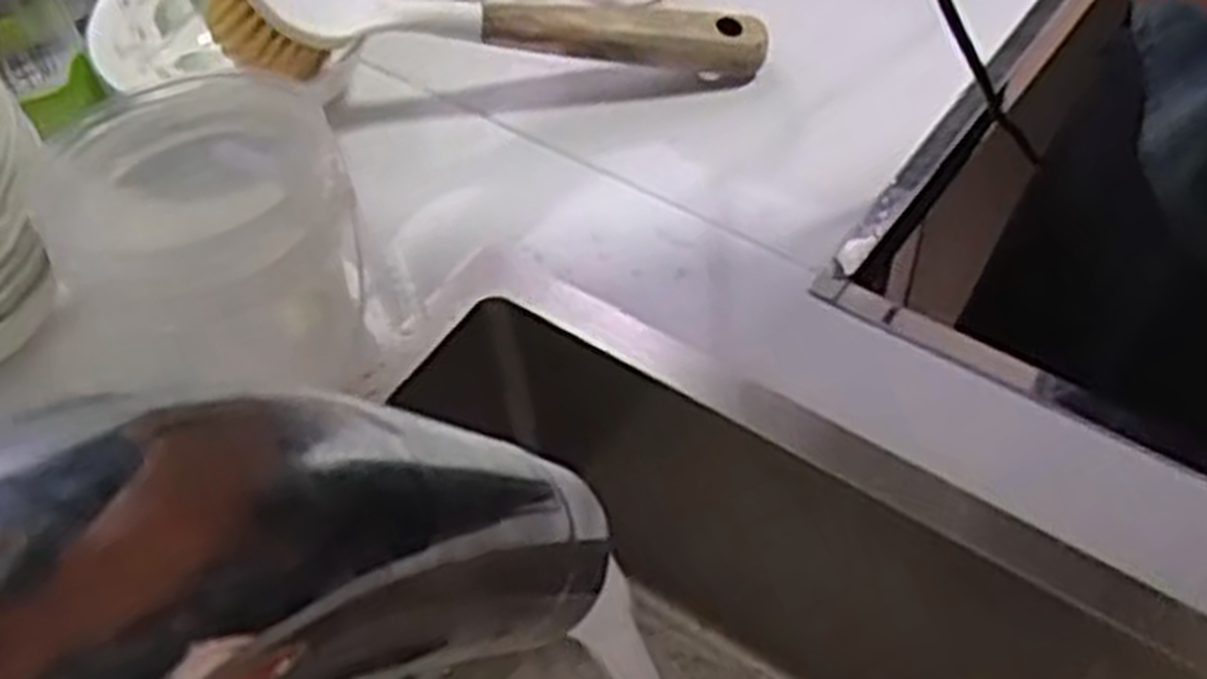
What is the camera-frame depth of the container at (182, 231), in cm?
47.6
